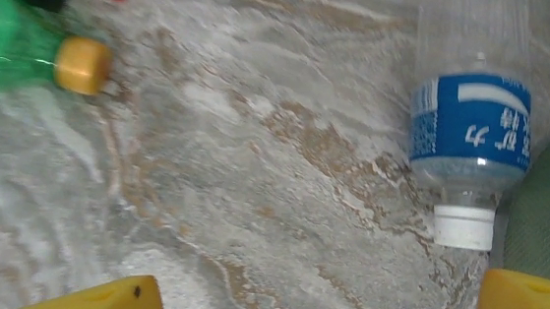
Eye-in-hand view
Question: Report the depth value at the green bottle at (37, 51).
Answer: About 19.6 cm.

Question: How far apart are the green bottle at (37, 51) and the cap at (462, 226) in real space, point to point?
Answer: About 23.8 cm.

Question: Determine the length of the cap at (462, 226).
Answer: About 3.0 cm.

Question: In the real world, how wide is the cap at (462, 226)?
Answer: About 2.1 cm.

